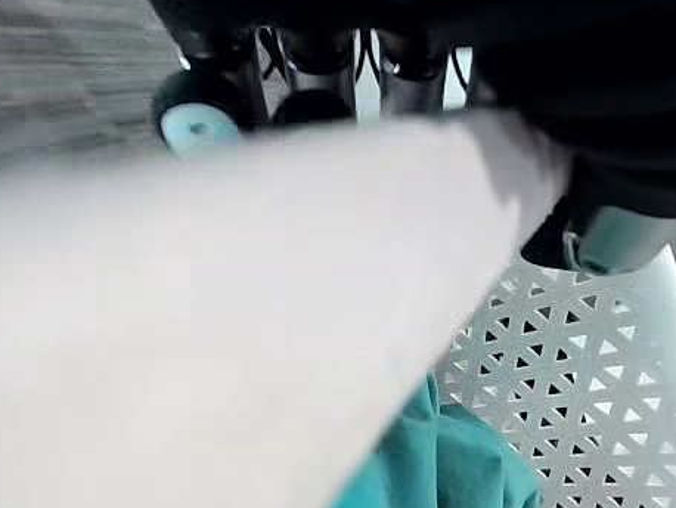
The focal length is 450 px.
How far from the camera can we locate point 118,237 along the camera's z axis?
51 mm

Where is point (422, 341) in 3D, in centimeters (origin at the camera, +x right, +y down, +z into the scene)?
(1.3, 1.4, 6.8)

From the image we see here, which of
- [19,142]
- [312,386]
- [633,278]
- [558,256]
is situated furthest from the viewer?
[19,142]

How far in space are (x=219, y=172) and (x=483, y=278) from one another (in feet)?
0.15

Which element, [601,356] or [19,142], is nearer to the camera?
[601,356]

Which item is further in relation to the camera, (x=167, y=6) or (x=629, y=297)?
(x=629, y=297)

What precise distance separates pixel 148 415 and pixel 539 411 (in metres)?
0.18

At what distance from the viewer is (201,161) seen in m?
0.06

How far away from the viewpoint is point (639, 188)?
60mm

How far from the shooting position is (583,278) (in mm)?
157

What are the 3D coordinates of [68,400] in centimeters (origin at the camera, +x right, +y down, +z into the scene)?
(-2.6, 1.4, 4.6)

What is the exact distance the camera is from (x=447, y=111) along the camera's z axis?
6.4 centimetres

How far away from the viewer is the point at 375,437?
0.220 feet

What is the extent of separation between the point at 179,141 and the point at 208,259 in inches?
1.51

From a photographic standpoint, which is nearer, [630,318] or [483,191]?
[483,191]

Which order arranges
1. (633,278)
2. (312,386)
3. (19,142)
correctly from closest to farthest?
(312,386) < (633,278) < (19,142)

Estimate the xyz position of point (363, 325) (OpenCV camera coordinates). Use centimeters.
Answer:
(0.4, 1.0, 6.1)

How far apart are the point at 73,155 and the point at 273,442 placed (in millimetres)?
860

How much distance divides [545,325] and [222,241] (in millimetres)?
155

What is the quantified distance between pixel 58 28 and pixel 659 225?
1032mm

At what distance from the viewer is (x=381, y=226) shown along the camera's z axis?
6.2 cm

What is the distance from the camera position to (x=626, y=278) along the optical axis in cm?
14.8

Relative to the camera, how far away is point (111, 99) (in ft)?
2.88
